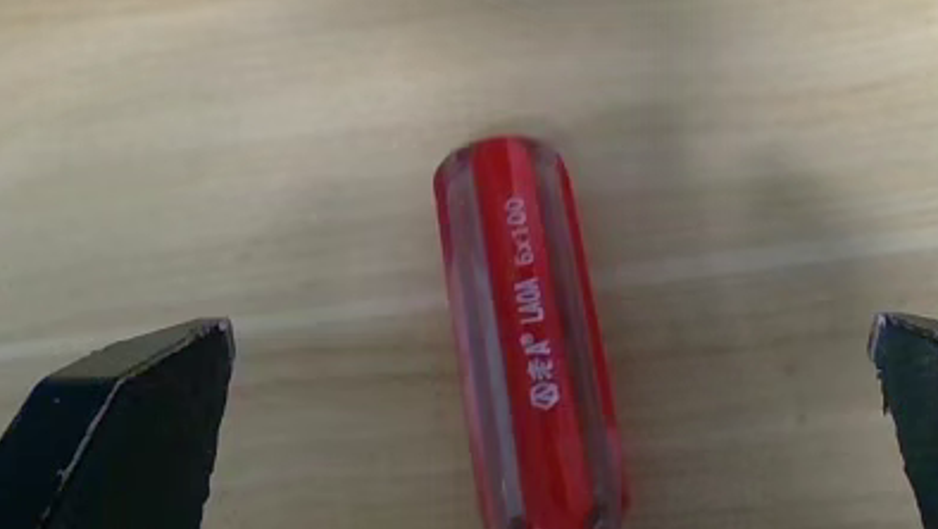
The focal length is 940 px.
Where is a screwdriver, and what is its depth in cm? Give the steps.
Pixel: (534, 408)
Edge pixels: (476, 496), (625, 475)
Size in the image = sqrt((625 - 476)^2 + (496 - 475)^2) = 150 px
True size ≈ 2.1 cm
Distance from the camera = focal length * true size / size in the image = 940 * 2.1 / 150 = 13.2 cm
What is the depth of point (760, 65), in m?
0.164
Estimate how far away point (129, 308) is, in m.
0.156
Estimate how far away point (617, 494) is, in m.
0.133
